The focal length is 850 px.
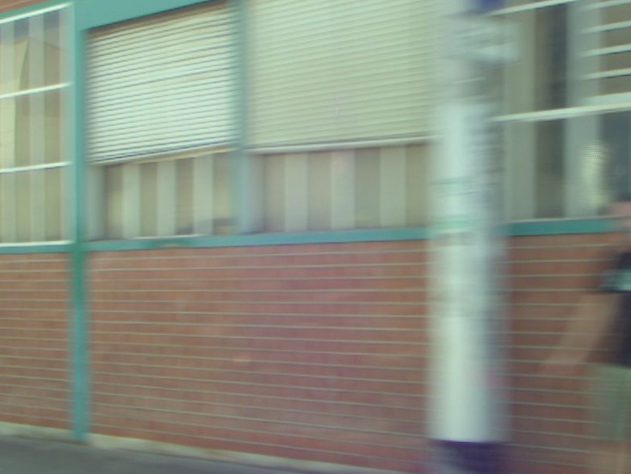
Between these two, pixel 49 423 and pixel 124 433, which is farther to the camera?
pixel 49 423

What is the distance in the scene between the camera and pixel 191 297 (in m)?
6.42

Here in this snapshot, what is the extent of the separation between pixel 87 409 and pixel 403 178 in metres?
3.28

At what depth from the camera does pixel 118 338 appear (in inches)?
269

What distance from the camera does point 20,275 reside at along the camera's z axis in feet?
24.5

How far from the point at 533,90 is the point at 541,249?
1028mm

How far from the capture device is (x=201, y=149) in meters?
6.48

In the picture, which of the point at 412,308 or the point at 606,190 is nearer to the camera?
the point at 606,190

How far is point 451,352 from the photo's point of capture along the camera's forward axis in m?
4.70

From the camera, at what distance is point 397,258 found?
5.52 metres

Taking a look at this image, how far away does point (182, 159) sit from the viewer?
6.67 metres

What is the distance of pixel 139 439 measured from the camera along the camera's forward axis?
6660 millimetres

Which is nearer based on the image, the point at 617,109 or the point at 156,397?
the point at 617,109

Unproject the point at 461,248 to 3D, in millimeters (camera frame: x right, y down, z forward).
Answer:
(803, 65, 4676)

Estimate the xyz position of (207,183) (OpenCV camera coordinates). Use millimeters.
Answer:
(-844, -396, 6617)

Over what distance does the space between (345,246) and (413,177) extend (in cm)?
66

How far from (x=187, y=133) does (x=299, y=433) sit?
2383 mm

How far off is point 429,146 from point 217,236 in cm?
175

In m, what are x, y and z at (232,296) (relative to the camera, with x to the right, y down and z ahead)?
(-0.61, 0.42, 6.22)

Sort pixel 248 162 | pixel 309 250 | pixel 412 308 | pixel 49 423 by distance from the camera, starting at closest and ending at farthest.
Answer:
1. pixel 412 308
2. pixel 309 250
3. pixel 248 162
4. pixel 49 423

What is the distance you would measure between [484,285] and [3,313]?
188 inches

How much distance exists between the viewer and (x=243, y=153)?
6219mm

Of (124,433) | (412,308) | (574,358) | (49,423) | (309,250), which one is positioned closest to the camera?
(574,358)
